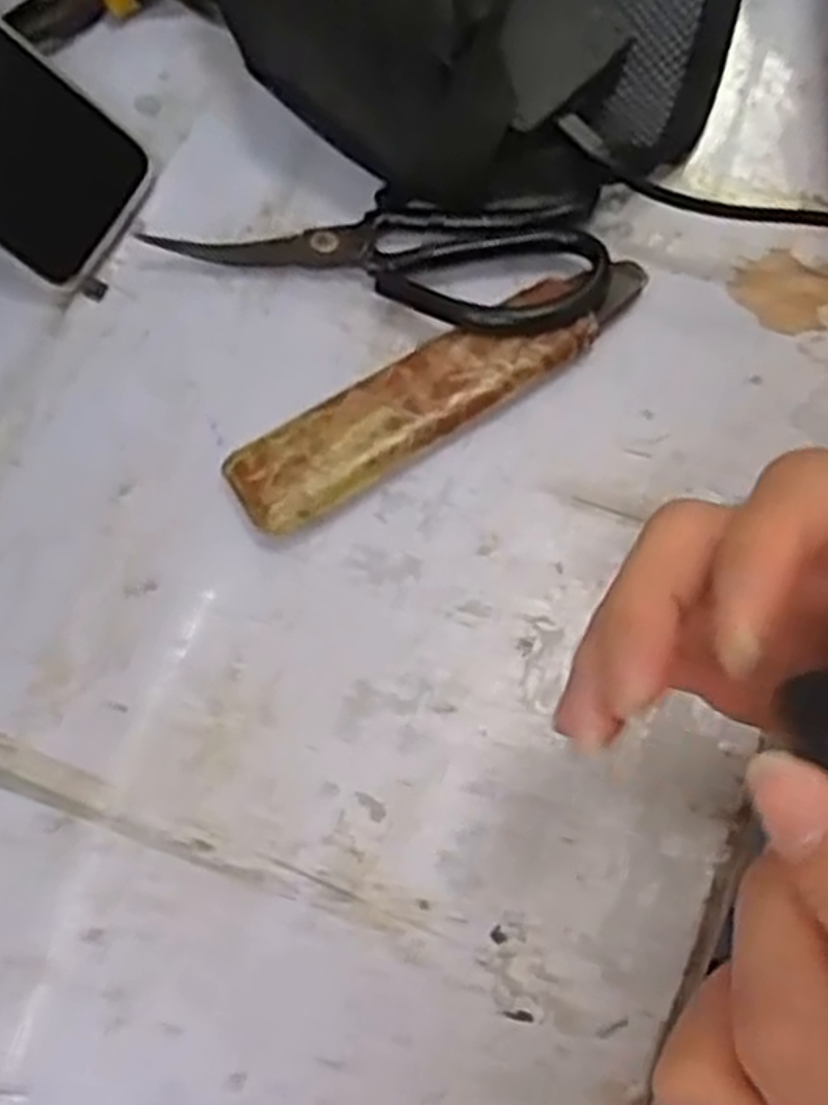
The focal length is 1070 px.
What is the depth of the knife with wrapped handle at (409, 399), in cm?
43.1
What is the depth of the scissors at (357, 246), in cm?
44.1
